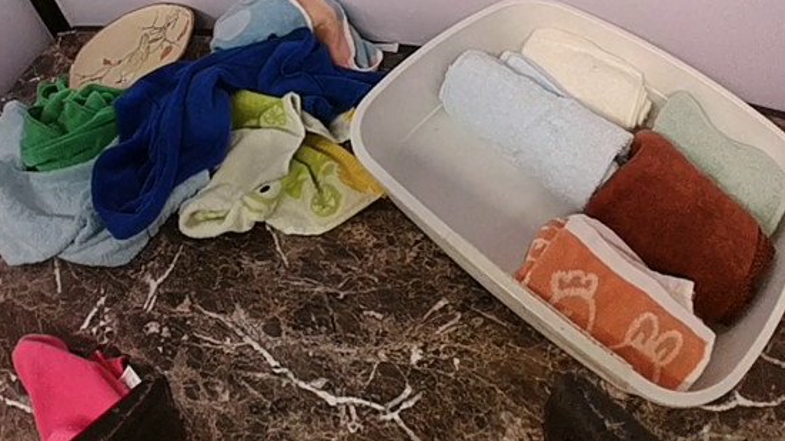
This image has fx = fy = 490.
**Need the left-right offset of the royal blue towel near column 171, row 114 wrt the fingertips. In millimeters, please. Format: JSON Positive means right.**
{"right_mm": -176}

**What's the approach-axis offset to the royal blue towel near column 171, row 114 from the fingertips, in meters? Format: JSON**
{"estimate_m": 0.339}

